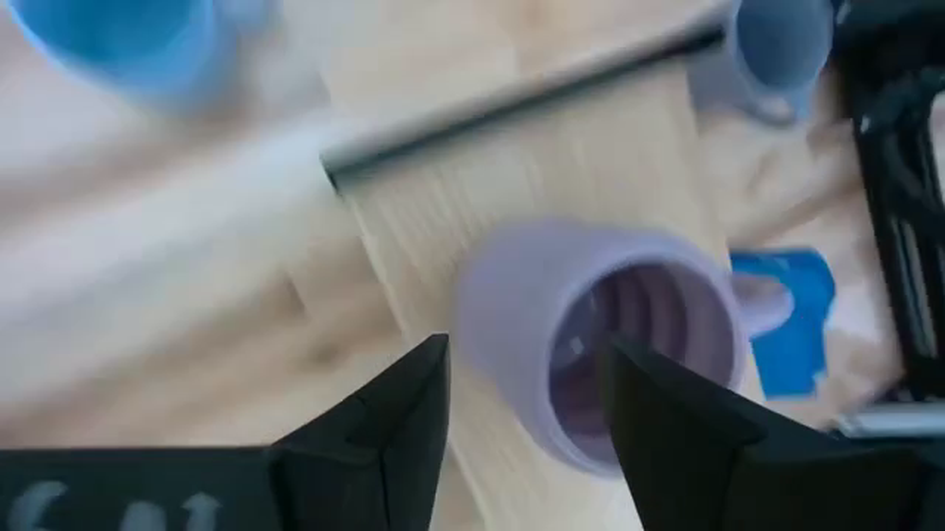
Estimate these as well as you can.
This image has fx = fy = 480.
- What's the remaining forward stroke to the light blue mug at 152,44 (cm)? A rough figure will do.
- 25 centimetres
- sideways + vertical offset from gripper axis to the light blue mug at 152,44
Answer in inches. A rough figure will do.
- left 9 inches, then up 4 inches
